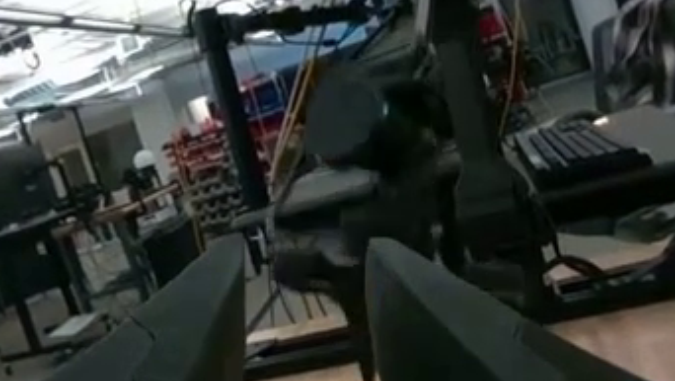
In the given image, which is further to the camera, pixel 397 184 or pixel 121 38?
pixel 121 38

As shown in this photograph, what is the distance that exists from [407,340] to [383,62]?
0.384 metres

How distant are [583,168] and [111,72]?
4973mm

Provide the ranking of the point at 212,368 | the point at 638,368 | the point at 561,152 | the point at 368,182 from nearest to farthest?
the point at 212,368 → the point at 368,182 → the point at 638,368 → the point at 561,152

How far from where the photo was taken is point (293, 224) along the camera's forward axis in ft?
1.589

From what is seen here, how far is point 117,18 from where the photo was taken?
505.7 cm

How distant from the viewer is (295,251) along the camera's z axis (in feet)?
1.606

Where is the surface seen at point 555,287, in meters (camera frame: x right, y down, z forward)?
(0.244, 0.108, 0.773)

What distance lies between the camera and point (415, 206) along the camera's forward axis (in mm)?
449

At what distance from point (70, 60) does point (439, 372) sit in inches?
223.48

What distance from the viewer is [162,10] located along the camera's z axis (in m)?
5.165

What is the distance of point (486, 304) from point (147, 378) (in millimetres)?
43

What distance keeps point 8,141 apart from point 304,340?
16.053ft

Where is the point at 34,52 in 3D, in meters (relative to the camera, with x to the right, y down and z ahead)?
(-2.501, -1.139, 4.936)

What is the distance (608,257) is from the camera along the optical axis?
0.844m

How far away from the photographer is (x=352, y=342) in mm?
802

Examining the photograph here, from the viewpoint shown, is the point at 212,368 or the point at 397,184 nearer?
the point at 212,368

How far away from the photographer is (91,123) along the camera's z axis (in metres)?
5.199

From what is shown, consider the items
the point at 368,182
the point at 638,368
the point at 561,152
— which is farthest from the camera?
the point at 561,152

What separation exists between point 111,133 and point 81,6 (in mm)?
1077

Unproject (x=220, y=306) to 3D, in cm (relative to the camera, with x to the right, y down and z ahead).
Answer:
(-1.5, 1.4, 7.8)

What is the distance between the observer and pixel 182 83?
5.407 metres

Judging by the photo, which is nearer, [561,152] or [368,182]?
[368,182]
